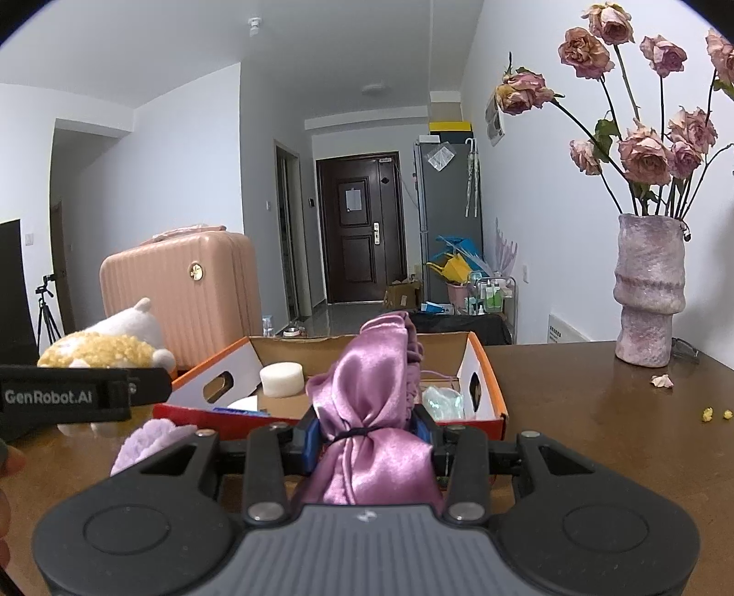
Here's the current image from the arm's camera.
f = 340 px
Of the two, the spot at pixel (x=286, y=68) and the spot at pixel (x=388, y=261), which is closest to the camera? Return JSON.
Answer: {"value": "spot at pixel (x=286, y=68)"}
Of the two, the spot at pixel (x=547, y=317) and the spot at pixel (x=238, y=90), which is closest to the camera? Return JSON.
Answer: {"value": "spot at pixel (x=547, y=317)"}
Of the two, the spot at pixel (x=431, y=118) and the spot at pixel (x=118, y=190), which is closest to the camera? Return JSON.
Answer: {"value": "spot at pixel (x=118, y=190)"}
camera to the spot at pixel (x=232, y=140) distance pls
In m, please. Return JSON.
Answer: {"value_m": 2.40}
